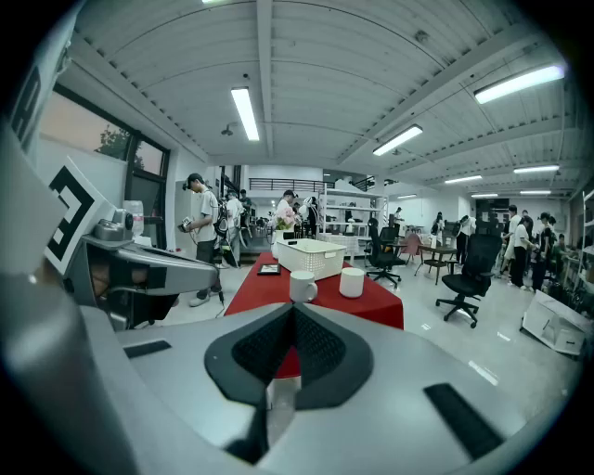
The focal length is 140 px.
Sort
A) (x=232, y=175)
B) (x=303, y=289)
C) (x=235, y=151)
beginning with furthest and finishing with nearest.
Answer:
(x=232, y=175) > (x=235, y=151) > (x=303, y=289)

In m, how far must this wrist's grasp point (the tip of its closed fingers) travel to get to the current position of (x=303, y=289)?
0.34

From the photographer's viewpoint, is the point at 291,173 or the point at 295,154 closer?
the point at 295,154

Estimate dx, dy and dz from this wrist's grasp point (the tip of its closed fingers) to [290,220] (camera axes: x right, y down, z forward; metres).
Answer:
(-0.031, -0.153, 0.760)

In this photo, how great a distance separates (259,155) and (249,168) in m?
1.52

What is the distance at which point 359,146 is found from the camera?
2571mm

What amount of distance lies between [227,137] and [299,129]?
160.6 centimetres

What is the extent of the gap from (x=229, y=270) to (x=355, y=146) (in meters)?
3.87

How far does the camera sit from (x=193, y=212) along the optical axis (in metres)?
2.45

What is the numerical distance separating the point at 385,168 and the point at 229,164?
459.7cm

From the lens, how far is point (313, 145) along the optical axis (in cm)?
297.1

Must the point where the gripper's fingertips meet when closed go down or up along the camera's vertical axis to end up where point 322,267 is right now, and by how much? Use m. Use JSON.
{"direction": "down", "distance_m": 0.087}

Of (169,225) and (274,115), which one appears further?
(169,225)

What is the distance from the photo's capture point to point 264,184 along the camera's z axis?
4897mm

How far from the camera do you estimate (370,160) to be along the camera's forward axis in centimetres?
327.0

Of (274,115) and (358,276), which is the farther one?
(274,115)

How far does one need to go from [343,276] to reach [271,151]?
11.294 ft

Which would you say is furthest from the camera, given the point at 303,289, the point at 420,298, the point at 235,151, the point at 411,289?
the point at 235,151

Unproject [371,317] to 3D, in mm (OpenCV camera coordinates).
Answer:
(237, 259, 379)

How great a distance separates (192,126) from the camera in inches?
76.65

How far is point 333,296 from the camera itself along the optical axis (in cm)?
47.7

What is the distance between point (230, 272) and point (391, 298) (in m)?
2.83

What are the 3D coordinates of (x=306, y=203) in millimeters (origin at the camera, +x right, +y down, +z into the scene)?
(64, -218, 917)

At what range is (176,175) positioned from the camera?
2.29 m

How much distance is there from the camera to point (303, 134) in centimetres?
256.1

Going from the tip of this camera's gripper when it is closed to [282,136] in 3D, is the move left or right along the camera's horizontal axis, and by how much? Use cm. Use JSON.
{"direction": "left", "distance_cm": 30.2}

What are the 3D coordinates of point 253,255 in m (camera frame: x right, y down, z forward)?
(-1.106, 0.493, 3.491)
